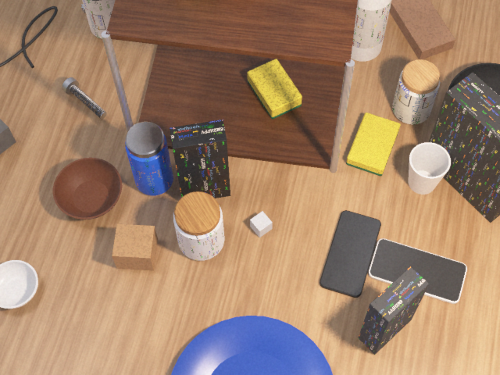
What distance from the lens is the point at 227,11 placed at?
1.26 metres

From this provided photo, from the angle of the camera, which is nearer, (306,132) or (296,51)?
(296,51)

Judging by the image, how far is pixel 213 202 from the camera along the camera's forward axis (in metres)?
1.35

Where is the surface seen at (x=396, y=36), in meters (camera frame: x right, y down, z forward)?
(0.281, -0.290, 1.633)

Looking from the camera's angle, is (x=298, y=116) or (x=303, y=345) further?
(x=298, y=116)

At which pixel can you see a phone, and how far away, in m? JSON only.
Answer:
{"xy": [350, 254], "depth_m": 1.420}

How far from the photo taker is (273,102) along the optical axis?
1518mm

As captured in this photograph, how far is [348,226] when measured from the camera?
1.44 m

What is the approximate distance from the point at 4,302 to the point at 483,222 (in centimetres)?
81.2

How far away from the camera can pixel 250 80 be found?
1.55 metres

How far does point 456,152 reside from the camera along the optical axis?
1404mm

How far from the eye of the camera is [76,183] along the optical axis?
1.49 m

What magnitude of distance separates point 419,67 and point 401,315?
451 mm

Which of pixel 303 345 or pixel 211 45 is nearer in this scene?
pixel 211 45

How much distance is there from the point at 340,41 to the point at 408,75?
0.865 ft

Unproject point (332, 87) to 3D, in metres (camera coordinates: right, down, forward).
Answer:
(0.152, -0.185, 1.569)

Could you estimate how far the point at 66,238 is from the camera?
1447 mm

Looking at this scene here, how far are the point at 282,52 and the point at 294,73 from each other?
1.181 feet
